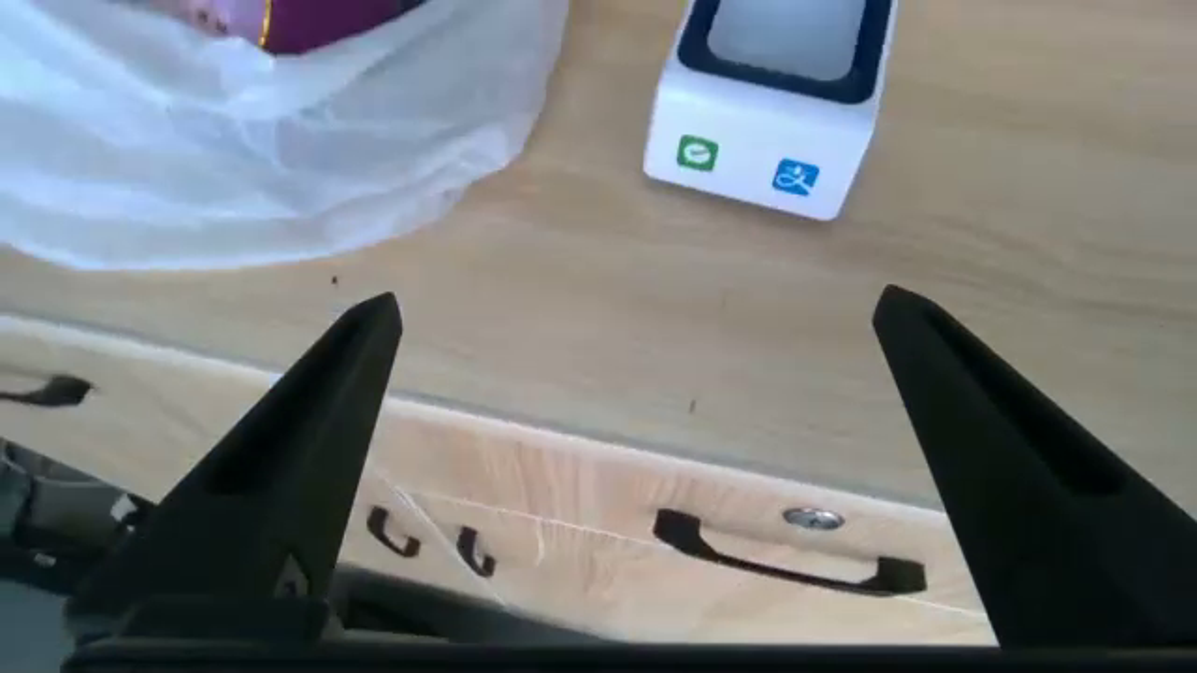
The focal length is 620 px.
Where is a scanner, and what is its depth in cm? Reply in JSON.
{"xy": [767, 103], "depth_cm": 26.5}
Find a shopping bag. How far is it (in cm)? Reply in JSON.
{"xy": [281, 129], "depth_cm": 24.0}
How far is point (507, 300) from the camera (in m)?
0.273
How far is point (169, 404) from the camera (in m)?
0.381
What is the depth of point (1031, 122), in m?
0.363
